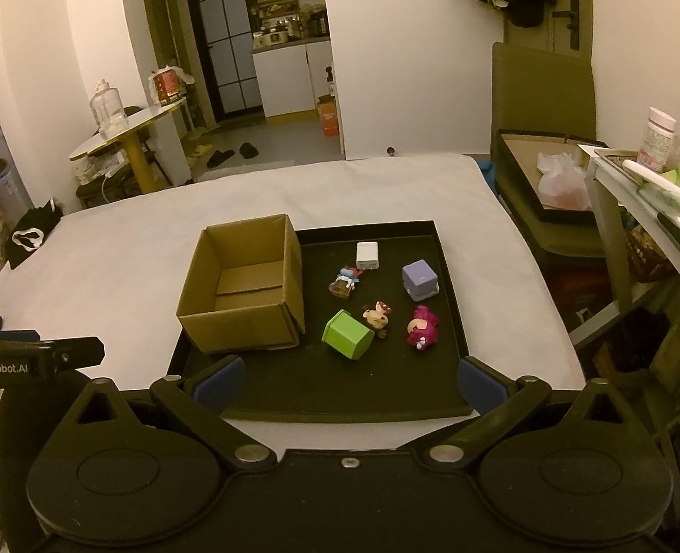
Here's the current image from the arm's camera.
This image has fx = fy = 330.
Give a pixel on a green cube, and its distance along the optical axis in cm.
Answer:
column 348, row 333, 39.9 centimeters
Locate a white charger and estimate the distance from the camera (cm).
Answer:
column 366, row 256, 53.0 centimeters
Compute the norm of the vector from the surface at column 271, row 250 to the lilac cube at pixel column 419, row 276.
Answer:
Approximately 24.6 centimeters.
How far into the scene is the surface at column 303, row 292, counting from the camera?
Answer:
Approximately 51.7 centimeters.
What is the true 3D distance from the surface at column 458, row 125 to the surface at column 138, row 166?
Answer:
Approximately 158.7 centimeters.
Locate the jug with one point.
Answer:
column 119, row 126
